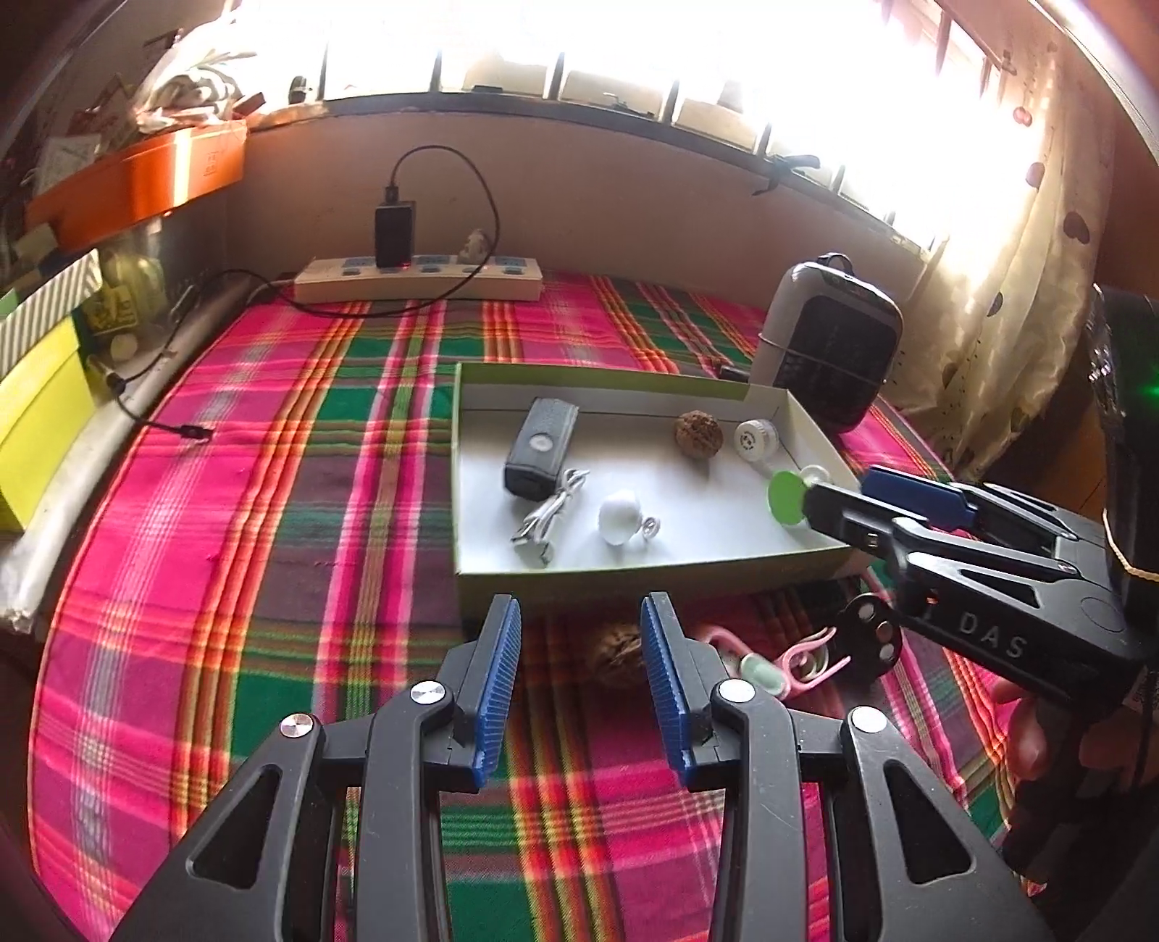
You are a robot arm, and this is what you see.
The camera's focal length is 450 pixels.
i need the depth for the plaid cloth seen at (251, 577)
16 centimeters
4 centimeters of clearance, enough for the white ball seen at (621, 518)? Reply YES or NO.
YES
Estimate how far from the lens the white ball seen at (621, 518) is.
21 centimeters
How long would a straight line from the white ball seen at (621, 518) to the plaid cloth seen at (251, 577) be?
18 centimeters
